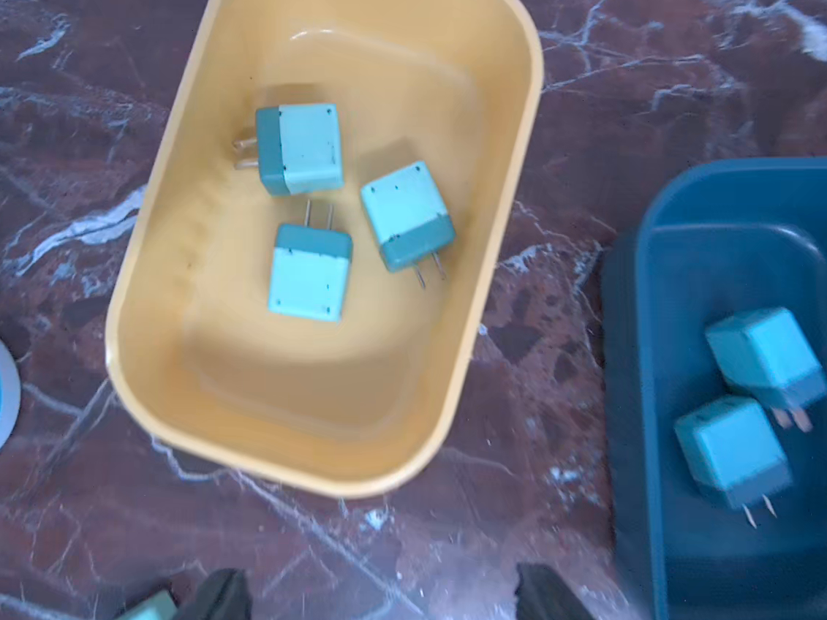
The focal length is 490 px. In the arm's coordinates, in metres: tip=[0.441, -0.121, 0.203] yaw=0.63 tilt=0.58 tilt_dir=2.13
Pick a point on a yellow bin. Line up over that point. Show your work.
Yellow bin: pixel (346, 18)
Going straight down, the gripper lands at: (366, 456)
Error right in the picture ≈ -0.012 m
Error up in the picture ≈ 0.231 m
Picture right, in the arm's axes = (cos(yaw), sin(yaw)) = (cos(0.63), sin(0.63)) = (0.808, 0.589)
Picture up, in the arm's axes = (-sin(yaw), cos(yaw)) = (-0.589, 0.808)
Move = error right · picture right + error up · picture up = -0.012 · (0.808, 0.589) + 0.231 · (-0.589, 0.808) = (-0.146, 0.180) m
Goal = tip + move = (0.441, -0.121) + (-0.146, 0.180) = (0.295, 0.059) m
Length of the move = √((-0.146)² + 0.180²) = 0.232 m
Lined up to begin with (within 0.02 m)? 0.232 ≥ 0.02, so no
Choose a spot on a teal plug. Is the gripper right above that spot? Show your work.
Teal plug: pixel (405, 208)
Going straight down, the gripper lands at: (366, 456)
Error right in the picture ≈ 0.021 m
Error up in the picture ≈ 0.122 m
Picture right, in the arm's axes = (cos(yaw), sin(yaw)) = (cos(0.63), sin(0.63)) = (0.808, 0.589)
Picture up, in the arm's axes = (-sin(yaw), cos(yaw)) = (-0.589, 0.808)
Move = error right · picture right + error up · picture up = 0.021 · (0.808, 0.589) + 0.122 · (-0.589, 0.808) = (-0.055, 0.111) m
Goal = tip + move = (0.441, -0.121) + (-0.055, 0.111) = (0.386, -0.010) m
Length of the move = √((-0.055)² + 0.111²) = 0.124 m
Lined up (within 0.02 m)? 0.124 ≥ 0.02, so no
